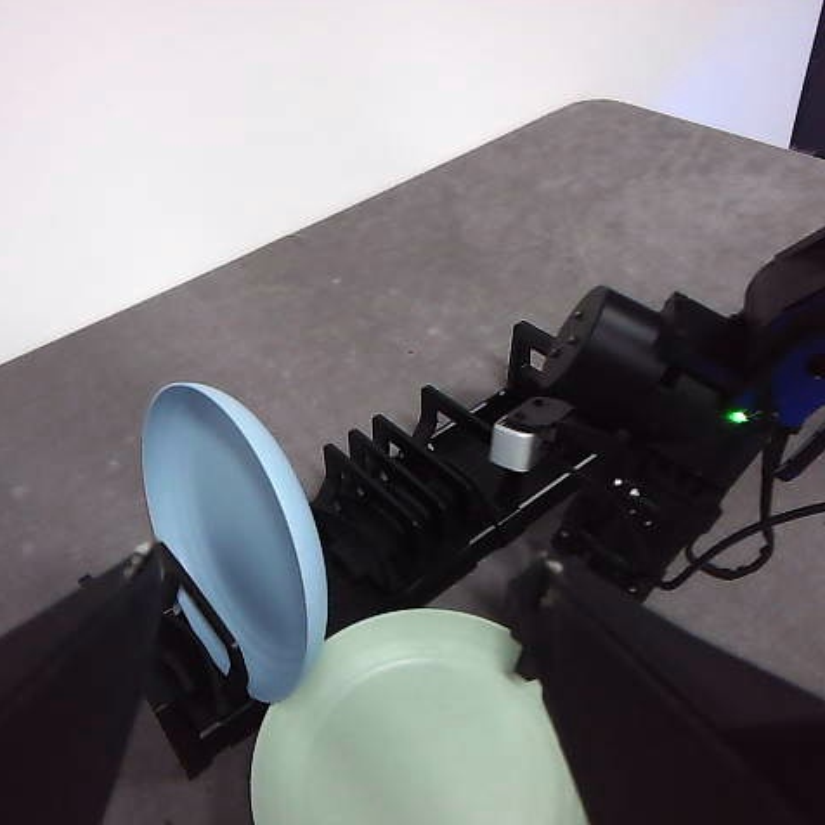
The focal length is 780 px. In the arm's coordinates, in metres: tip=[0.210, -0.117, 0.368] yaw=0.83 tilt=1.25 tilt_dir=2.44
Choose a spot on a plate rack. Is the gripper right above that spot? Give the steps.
Plate rack: at (415, 489)
Where the gripper would land: below the image
Gap right in the image ≈ 0.014 m
Gap up in the image ≈ 0.297 m
Image right, in the arm's axes = (cos(yaw), sin(yaw)) = (cos(0.83), sin(0.83)) = (0.675, 0.738)
Image up, in the arm's axes = (-sin(yaw), cos(yaw)) = (-0.738, 0.675)
Move = gap right × image right + gap up × image up = 0.014 × (0.675, 0.738) + 0.297 × (-0.738, 0.675) = (-0.210, 0.211) m
Target = tip + move = (0.210, -0.117) + (-0.210, 0.211) = (0.000, 0.094) m
Distance to move = √((-0.210)² + 0.211²) = 0.298 m
Lined up (within 0.02 m)? 0.298 ≥ 0.02, so no
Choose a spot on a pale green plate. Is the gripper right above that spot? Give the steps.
Pale green plate: at (415, 739)
Where the gripper would land: below the image
Gap right in the image ≈ -0.002 m
Gap up in the image ≈ 0.162 m
Image right, in the arm's axes = (cos(yaw), sin(yaw)) = (cos(0.83), sin(0.83)) = (0.675, 0.738)
Image up, in the arm's axes = (-sin(yaw), cos(yaw)) = (-0.738, 0.675)
Move = gap right × image right + gap up × image up = -0.002 × (0.675, 0.738) + 0.162 × (-0.738, 0.675) = (-0.121, 0.108) m
Target = tip + move = (0.210, -0.117) + (-0.121, 0.108) = (0.089, -0.009) m
Distance to move = √((-0.121)² + 0.108²) = 0.162 m
Lined up (within 0.02 m)? 0.162 ≥ 0.02, so no
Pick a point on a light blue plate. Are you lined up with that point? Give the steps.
Light blue plate: at (233, 531)
Where the gripper would land: below the image
Gap right in the image ≈ -0.106 m
Gap up in the image ≈ 0.262 m
Image right, in the arm's axes = (cos(yaw), sin(yaw)) = (cos(0.83), sin(0.83)) = (0.675, 0.738)
Image up, in the arm's axes = (-sin(yaw), cos(yaw)) = (-0.738, 0.675)
Move = gap right × image right + gap up × image up = -0.106 × (0.675, 0.738) + 0.262 × (-0.738, 0.675) = (-0.265, 0.099) m
Target = tip + move = (0.210, -0.117) + (-0.265, 0.099) = (-0.055, -0.018) m
Distance to move = √((-0.265)² + 0.099²) = 0.283 m
Lined up (within 0.02 m)? 0.283 ≥ 0.02, so no
